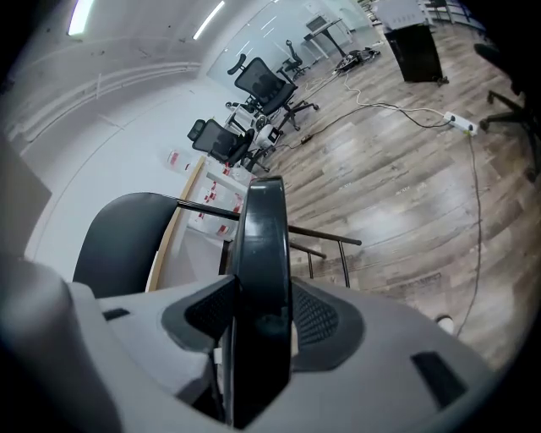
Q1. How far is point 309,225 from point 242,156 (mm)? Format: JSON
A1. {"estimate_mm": 1171}

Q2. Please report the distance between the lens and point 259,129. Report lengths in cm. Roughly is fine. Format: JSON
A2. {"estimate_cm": 249}

